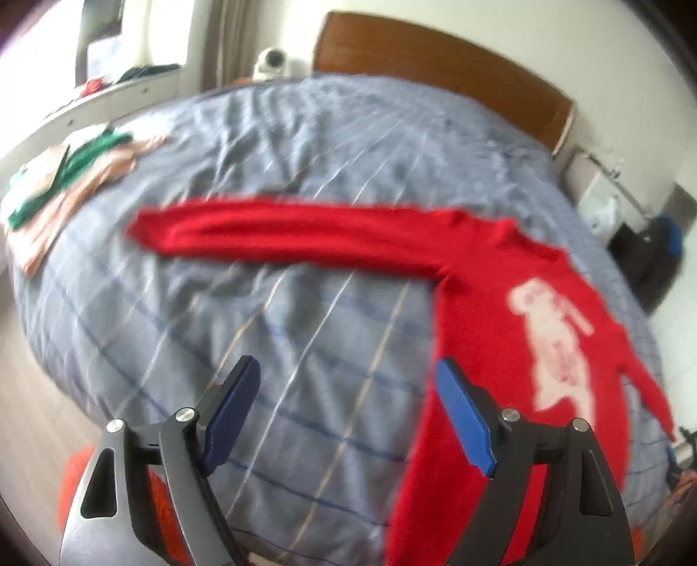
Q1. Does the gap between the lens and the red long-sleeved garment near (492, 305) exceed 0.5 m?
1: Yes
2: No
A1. 2

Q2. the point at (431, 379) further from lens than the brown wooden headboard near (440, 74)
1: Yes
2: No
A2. 2

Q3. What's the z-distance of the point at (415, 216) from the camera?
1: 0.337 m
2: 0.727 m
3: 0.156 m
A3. 1

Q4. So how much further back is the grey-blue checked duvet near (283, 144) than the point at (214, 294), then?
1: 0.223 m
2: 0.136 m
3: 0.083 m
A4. 1

